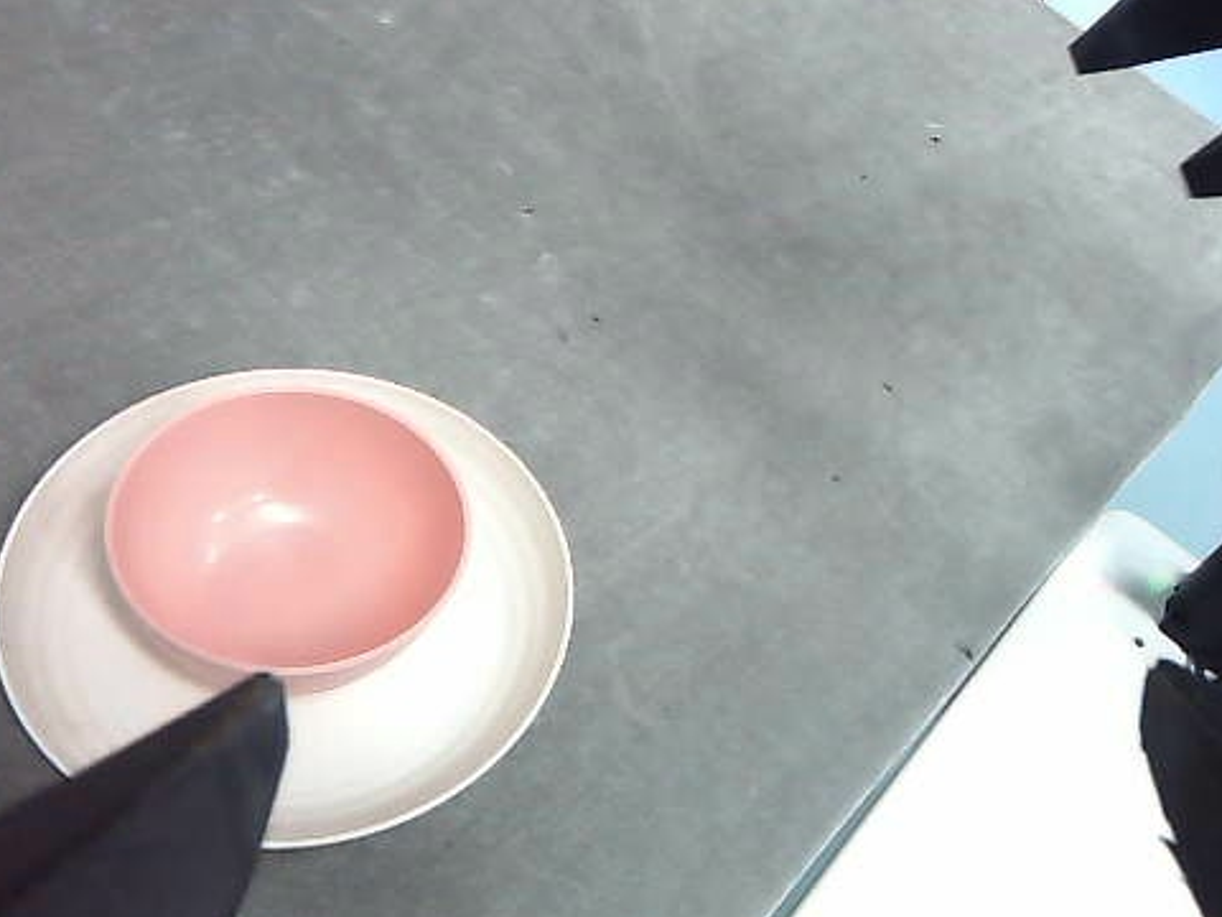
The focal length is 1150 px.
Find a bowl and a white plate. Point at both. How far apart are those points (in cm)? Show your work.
Bowl: pixel (283, 523), depth ~ 46.9 cm
White plate: pixel (390, 739), depth ~ 42.8 cm
Offset in the image plane ~ 9.4 cm
Depth offset = 46.9 - 42.8 = 4.1 cm
Total distance = sqrt(offset in the image plane**2 + depth offset**2) = sqrt(9.4**2 + 4.1**2) = 10.3 cm
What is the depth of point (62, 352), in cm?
49.5
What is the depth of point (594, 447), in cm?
54.9
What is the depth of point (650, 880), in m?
0.430
